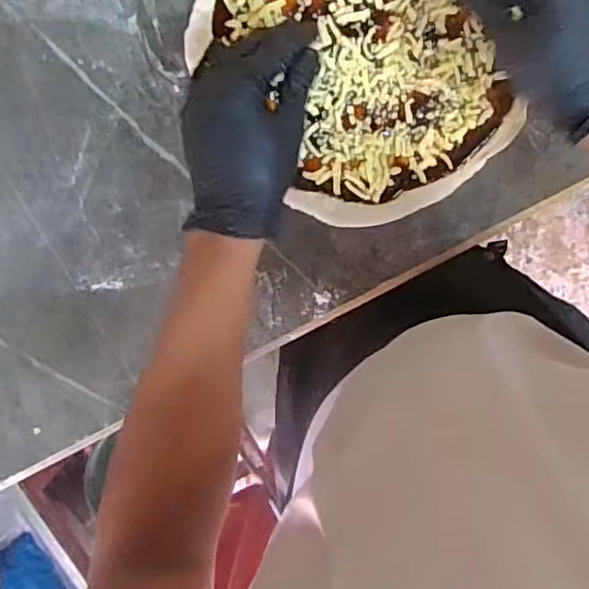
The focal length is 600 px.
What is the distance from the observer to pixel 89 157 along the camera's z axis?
556 mm

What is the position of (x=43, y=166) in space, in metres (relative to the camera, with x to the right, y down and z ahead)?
(-0.228, -0.119, 0.565)

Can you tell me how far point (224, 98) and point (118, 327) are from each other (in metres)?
0.276

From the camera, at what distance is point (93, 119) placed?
1.798ft

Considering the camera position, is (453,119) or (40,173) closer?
(453,119)

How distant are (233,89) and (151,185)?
0.581 feet

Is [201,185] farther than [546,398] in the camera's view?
Yes

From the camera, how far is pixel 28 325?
1.970ft

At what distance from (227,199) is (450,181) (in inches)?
8.57

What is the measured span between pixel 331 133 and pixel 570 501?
356 mm

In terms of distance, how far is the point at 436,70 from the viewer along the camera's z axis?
502 mm

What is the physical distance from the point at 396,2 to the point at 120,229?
1.052 feet

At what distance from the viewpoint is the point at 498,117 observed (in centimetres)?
50.1

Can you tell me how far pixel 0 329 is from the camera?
60.5 cm

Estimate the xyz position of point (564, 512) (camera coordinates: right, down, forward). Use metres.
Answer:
(0.125, 0.100, 0.274)

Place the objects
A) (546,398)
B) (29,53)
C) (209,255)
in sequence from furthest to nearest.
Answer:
(29,53), (209,255), (546,398)

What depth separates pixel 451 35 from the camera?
0.491 meters

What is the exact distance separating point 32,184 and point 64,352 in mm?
161

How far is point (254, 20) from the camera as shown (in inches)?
19.87

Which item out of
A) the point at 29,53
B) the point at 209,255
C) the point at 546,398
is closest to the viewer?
the point at 546,398

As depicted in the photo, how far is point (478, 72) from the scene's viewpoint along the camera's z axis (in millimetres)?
496

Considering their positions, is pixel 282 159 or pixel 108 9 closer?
pixel 282 159

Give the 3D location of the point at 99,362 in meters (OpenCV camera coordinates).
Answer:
(-0.185, 0.064, 0.605)
